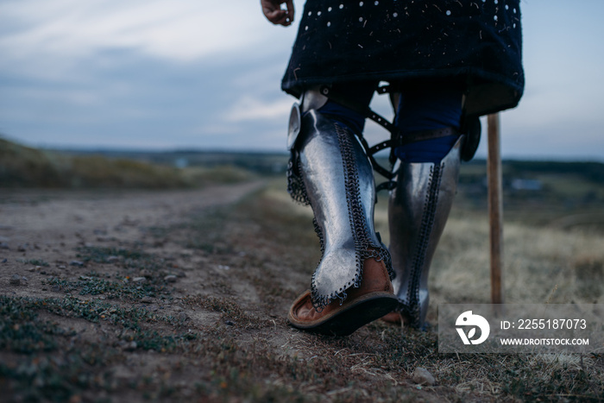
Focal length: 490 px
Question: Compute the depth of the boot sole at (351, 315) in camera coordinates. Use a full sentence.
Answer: The camera is separated from the boot sole at (351, 315) by 98.4 cm.

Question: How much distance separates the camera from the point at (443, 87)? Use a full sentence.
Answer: Along the camera's viewing axis, the point at (443, 87) is 120.9 cm out.

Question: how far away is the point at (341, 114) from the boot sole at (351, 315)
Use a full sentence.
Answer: Taking depth into account, the boot sole at (351, 315) and the point at (341, 114) are 47.6 cm apart.

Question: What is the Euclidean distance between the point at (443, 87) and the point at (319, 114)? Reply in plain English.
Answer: Straight-line distance, the point at (443, 87) to the point at (319, 114): 32.0 cm.

